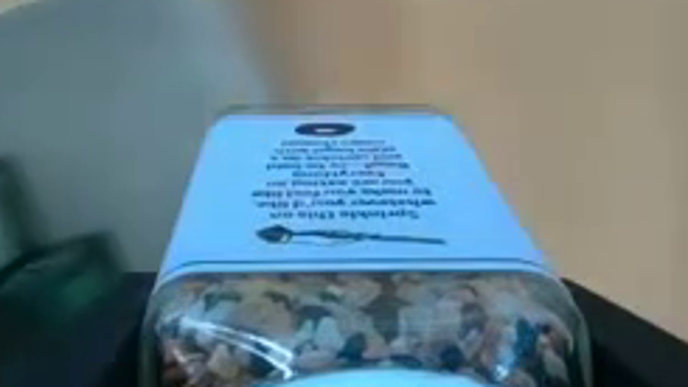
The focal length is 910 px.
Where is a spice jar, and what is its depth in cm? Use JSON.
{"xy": [352, 262], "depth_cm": 8.9}
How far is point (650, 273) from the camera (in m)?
0.34
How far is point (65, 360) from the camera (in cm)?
8.1
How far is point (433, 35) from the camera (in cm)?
33.9
